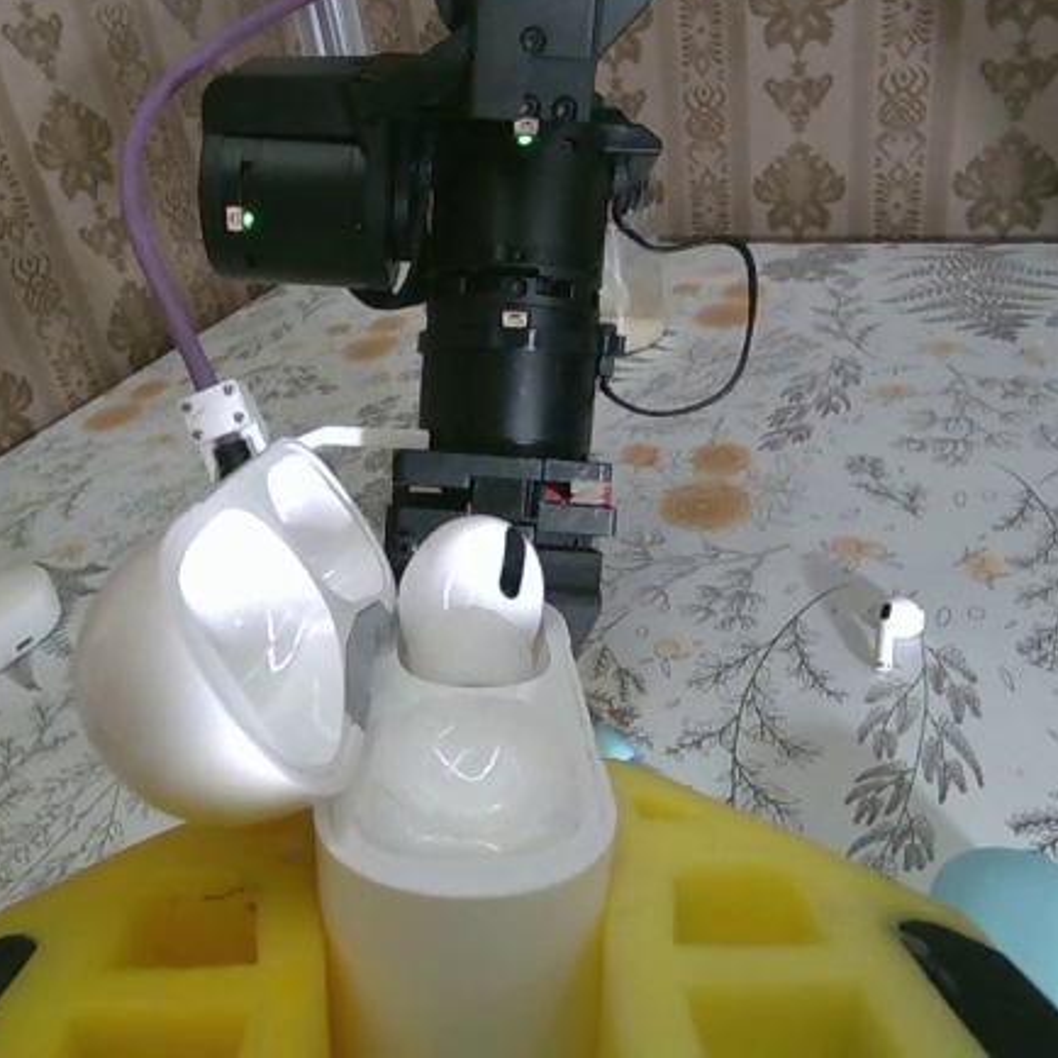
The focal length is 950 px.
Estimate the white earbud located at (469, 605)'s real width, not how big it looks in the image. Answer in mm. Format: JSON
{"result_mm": 12}

